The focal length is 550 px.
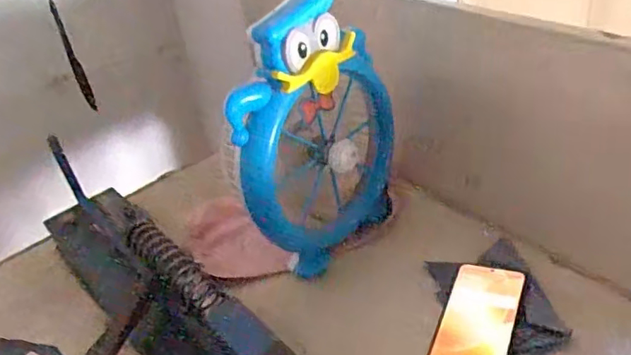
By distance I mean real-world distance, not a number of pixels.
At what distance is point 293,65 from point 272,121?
62 mm

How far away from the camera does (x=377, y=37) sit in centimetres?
71.2

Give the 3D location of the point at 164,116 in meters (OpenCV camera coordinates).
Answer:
(-0.328, -0.133, 1.221)

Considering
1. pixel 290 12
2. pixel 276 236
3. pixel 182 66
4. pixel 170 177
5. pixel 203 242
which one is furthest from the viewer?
pixel 182 66

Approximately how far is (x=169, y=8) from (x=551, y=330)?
0.927 meters

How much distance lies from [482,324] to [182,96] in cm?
88.8

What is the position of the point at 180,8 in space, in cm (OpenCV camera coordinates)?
(-27.4, -34.3, 114.3)

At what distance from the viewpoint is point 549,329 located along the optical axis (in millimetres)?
548

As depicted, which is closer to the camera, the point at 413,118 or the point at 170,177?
the point at 413,118

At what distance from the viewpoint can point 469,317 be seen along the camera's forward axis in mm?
562

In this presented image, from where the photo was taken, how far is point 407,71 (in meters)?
0.720

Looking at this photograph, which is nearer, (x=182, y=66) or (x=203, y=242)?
(x=203, y=242)

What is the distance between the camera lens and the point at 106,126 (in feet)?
3.678

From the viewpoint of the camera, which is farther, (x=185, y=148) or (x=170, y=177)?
(x=185, y=148)

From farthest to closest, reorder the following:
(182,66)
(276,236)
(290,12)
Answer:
(182,66) > (276,236) > (290,12)

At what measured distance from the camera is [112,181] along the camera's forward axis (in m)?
1.176

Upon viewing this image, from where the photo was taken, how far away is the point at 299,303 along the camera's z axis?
0.633 m

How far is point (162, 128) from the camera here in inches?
48.36

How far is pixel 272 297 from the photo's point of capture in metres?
0.626

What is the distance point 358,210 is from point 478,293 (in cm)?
18.8

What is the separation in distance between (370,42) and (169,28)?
0.582 meters

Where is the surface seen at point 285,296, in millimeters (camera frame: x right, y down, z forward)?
(-35, 136, 634)

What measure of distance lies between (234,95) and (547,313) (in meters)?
0.389
